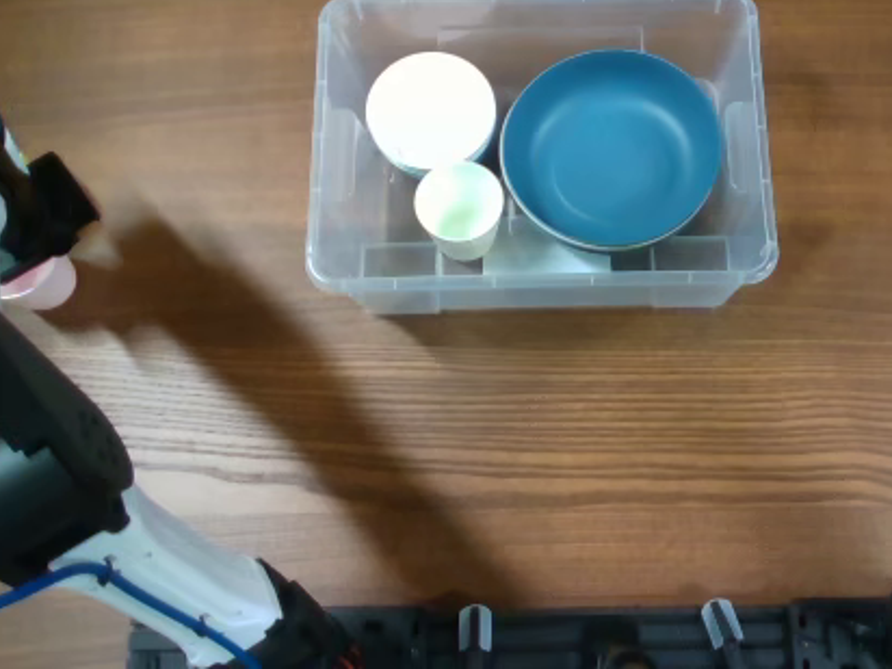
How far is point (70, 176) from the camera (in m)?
0.797
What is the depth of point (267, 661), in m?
0.683
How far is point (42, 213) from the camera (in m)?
0.750
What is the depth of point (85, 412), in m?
0.506
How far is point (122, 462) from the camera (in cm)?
51.5
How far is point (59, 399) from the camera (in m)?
0.483
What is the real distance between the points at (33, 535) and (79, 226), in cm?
37.4
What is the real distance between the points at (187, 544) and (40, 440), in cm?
16.5
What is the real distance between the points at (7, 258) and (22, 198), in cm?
10.0
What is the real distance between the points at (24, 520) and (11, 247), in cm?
35.4
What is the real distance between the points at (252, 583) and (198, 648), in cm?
5.2
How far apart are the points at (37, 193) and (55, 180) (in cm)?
5.4
